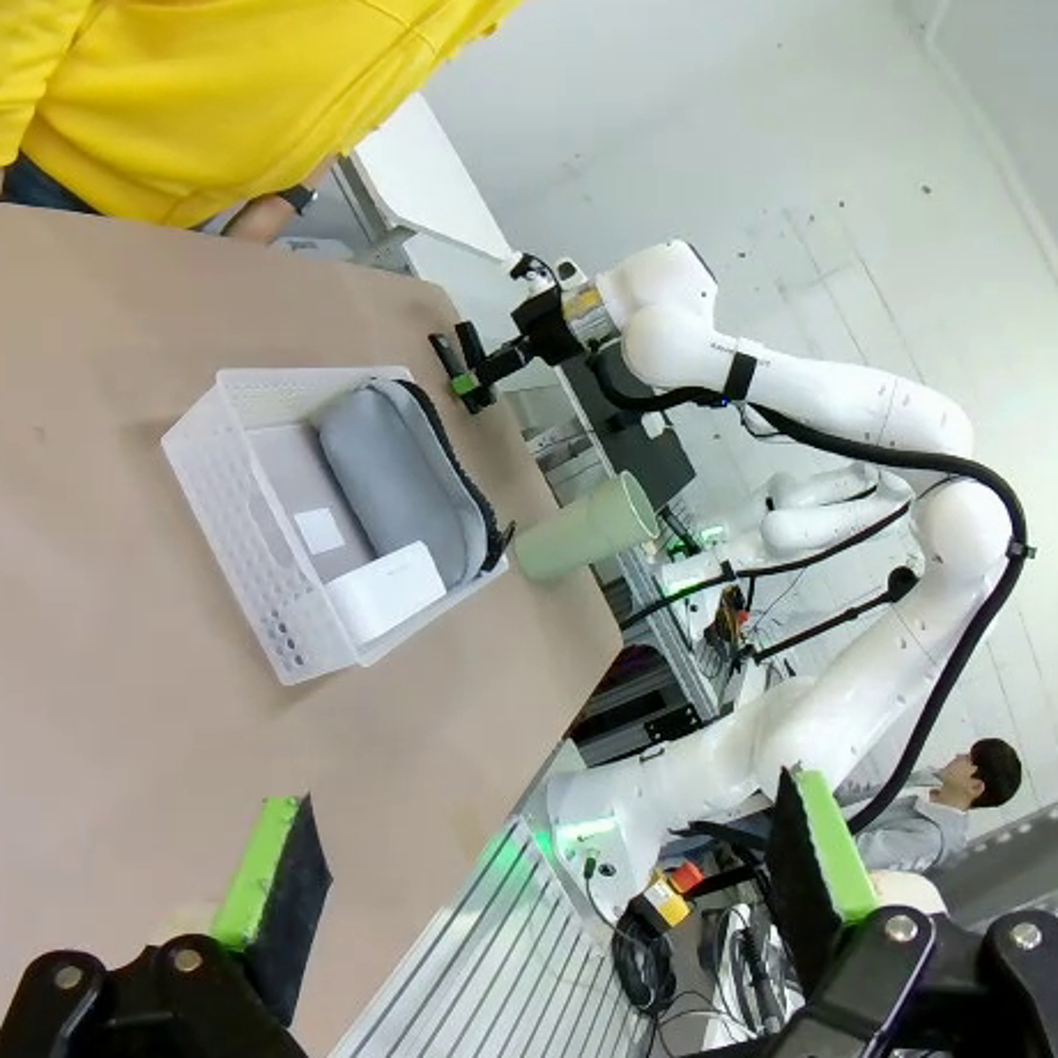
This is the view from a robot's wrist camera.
The physical length of the grey pouch comes to roughly 18.6 cm.
The real width of the grey pouch is roughly 9.9 cm.
The distance from the camera to the basket is 51.0 cm.
